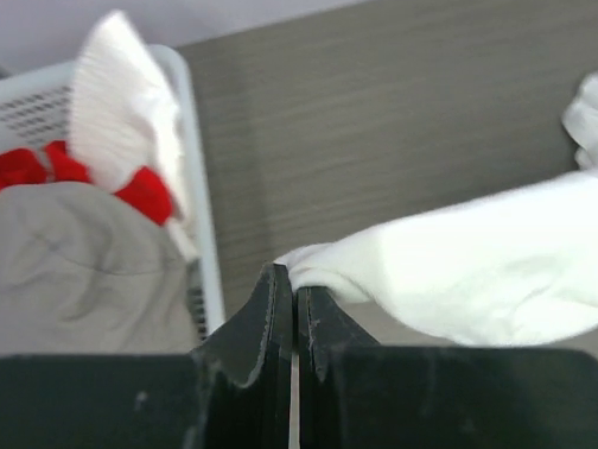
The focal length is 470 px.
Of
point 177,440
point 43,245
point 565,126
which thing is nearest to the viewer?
point 177,440

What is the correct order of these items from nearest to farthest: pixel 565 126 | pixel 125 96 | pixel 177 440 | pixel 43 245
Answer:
pixel 177 440
pixel 43 245
pixel 125 96
pixel 565 126

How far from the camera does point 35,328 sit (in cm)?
36.9

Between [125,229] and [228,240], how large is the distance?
5.04 inches

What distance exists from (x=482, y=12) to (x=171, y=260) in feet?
1.38

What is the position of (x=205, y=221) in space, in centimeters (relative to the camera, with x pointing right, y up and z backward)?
(-7.7, 0.3, -38.5)

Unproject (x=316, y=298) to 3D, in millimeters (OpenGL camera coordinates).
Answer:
(4, -17, -110)

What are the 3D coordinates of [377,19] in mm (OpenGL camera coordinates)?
(89, 230, -519)

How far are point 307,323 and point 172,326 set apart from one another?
1.146 ft

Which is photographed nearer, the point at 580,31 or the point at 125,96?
the point at 125,96

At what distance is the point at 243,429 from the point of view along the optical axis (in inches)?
1.96

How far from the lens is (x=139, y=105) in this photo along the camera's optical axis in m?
0.41

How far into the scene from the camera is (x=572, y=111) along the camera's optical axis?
46.3cm

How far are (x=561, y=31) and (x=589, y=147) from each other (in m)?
0.14

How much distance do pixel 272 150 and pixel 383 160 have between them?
0.12 m

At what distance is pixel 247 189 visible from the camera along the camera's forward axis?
0.50 metres

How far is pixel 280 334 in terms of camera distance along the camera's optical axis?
9.0 cm

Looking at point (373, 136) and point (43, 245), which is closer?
point (43, 245)

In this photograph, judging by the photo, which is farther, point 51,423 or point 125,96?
point 125,96

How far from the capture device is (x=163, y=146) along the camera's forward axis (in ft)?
1.32

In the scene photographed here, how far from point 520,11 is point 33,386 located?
585 millimetres

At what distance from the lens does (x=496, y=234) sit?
6.78 inches

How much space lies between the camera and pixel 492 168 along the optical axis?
1.533 ft
